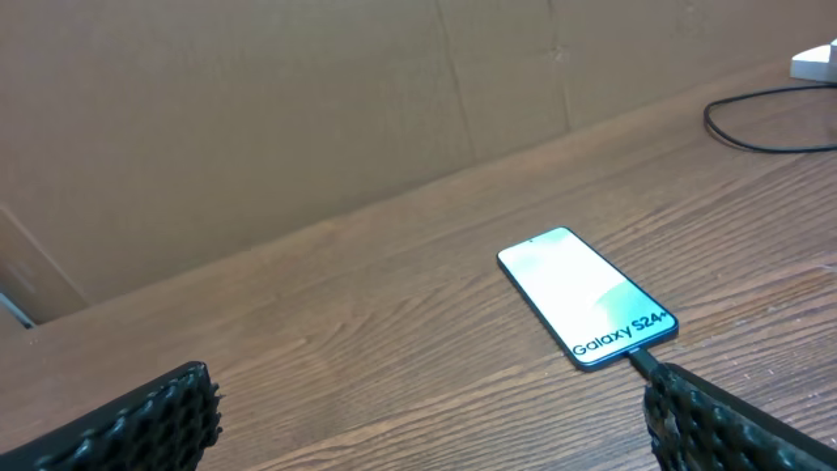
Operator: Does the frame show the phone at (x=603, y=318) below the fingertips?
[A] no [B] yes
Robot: [A] no
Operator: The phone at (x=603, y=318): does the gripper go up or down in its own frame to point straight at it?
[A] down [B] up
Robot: [A] down
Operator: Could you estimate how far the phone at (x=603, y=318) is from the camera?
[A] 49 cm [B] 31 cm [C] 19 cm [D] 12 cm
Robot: [B] 31 cm
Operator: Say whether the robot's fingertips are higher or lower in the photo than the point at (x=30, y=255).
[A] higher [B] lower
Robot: [B] lower
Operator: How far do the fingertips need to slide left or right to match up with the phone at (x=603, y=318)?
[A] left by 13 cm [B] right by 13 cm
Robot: [B] right by 13 cm
